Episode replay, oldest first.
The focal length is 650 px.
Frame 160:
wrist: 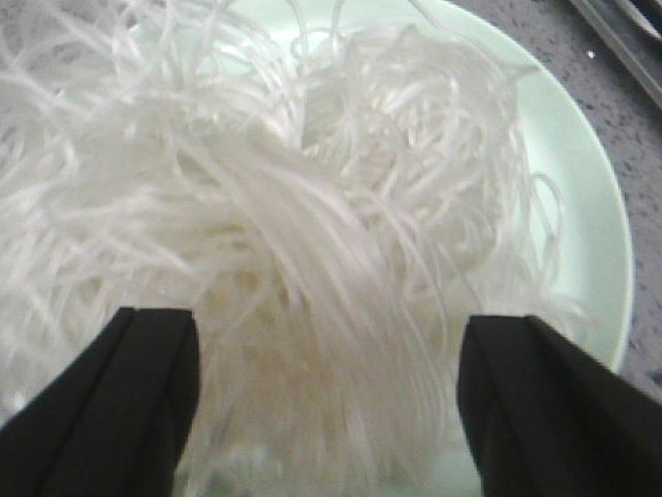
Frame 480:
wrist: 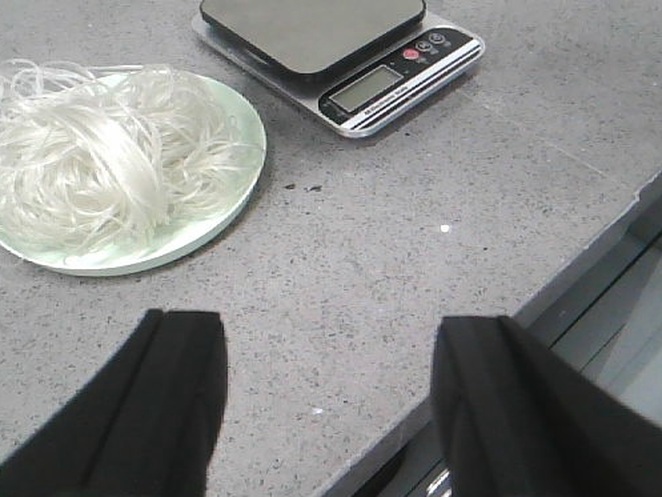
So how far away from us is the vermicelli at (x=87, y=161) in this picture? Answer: roughly 36.1 centimeters
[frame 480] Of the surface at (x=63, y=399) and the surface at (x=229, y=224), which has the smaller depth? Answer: the surface at (x=63, y=399)
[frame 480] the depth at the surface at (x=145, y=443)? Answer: roughly 8.2 centimeters
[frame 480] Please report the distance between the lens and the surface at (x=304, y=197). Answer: roughly 42.1 centimeters
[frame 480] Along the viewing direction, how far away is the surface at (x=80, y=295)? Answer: roughly 38.4 centimeters
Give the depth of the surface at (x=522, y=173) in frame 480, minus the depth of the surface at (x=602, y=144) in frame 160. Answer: 19.7 centimeters
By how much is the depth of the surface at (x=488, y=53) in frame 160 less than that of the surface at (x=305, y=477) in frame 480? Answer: 9.1 centimeters
